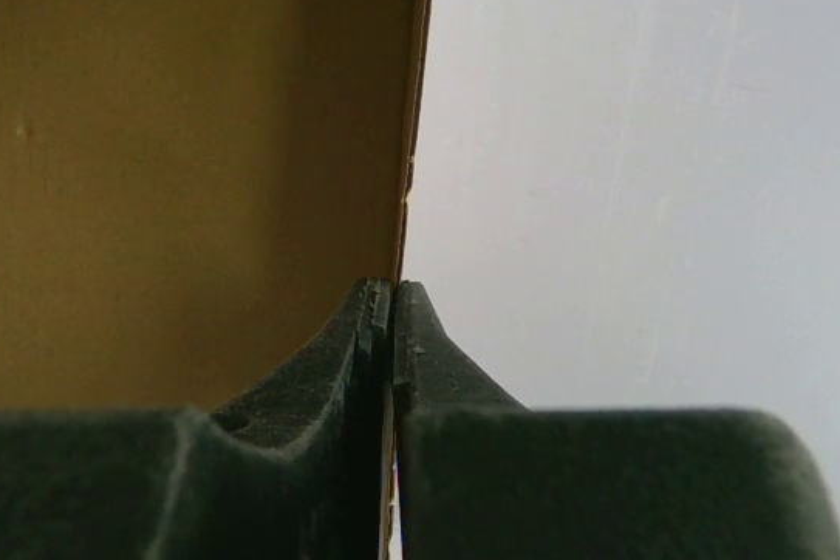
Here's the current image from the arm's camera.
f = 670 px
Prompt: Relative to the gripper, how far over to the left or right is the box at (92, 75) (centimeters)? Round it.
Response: 8 centimeters to the left

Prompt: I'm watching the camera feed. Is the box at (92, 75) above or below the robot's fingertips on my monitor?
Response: above

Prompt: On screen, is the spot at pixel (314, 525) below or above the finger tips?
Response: below

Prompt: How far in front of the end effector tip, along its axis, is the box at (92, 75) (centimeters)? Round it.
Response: about 5 centimeters

